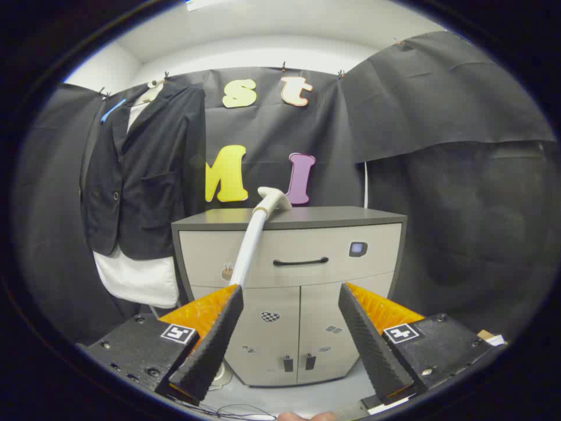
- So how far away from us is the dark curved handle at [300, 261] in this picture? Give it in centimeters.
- ~36.6 cm
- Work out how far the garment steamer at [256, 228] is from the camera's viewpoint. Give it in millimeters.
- ~306 mm
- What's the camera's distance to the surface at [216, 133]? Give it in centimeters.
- ~87.5 cm
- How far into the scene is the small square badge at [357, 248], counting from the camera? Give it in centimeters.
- ~37.6 cm
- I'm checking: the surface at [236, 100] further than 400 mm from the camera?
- yes
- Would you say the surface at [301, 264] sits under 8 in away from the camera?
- no
